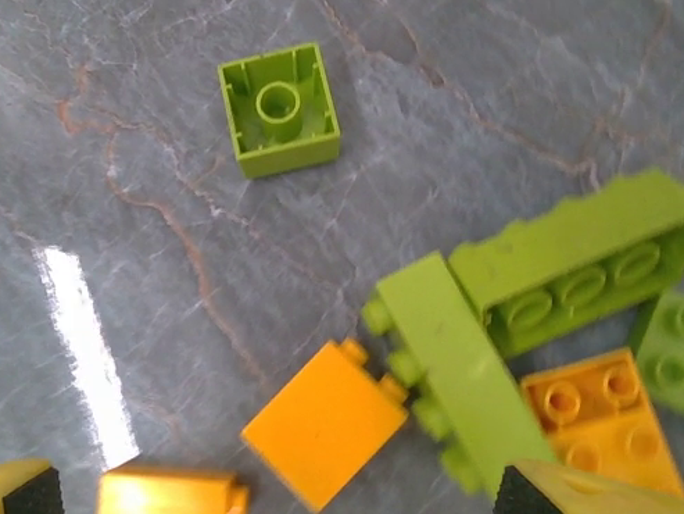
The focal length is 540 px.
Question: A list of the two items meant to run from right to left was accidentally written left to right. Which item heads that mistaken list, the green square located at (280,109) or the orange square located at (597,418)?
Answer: The green square.

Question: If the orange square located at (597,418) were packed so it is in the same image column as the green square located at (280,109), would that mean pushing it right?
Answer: No.

